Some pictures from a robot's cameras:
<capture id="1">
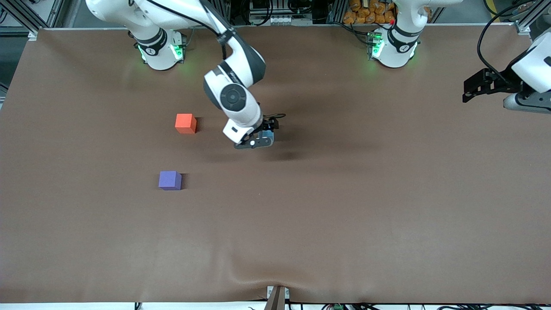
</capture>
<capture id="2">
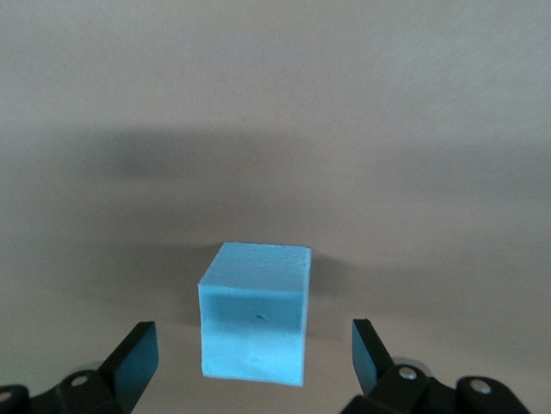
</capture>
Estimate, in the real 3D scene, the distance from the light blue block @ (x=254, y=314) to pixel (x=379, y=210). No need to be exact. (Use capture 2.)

0.10 meters

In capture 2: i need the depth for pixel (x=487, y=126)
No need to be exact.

0.19 meters

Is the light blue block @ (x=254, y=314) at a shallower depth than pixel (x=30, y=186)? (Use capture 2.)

yes

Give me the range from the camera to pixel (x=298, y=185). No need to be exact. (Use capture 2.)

0.21 meters

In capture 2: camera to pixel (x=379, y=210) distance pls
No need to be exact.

0.21 meters

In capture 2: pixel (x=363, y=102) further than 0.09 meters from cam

yes

